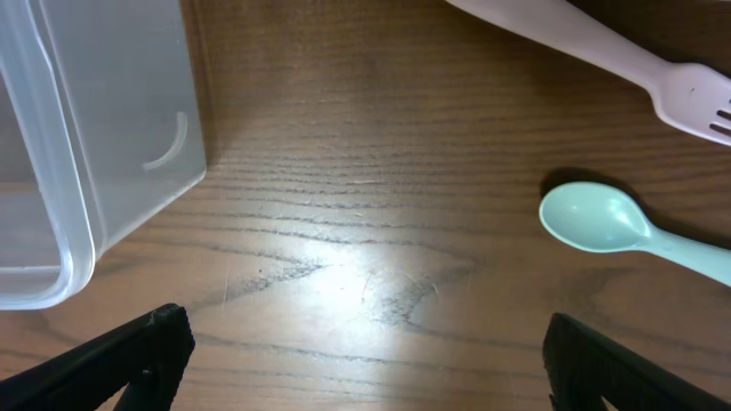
[request] Fingertips to the teal spoon at x=605, y=217, what's the distance?
(A) 7 cm (B) 15 cm
[reply] B
[request] how far do the fingers have to go forward to get to the white fork at x=651, y=69
(A) 15 cm (B) 23 cm (C) 9 cm
[reply] C
[request] how to center the jaws on the white fork at x=651, y=69? left or right, up or down, how much
(A) 12 cm to the right / 6 cm up (B) 12 cm to the left / 6 cm up (C) 12 cm to the right / 6 cm down (D) 12 cm to the left / 6 cm down
[reply] A
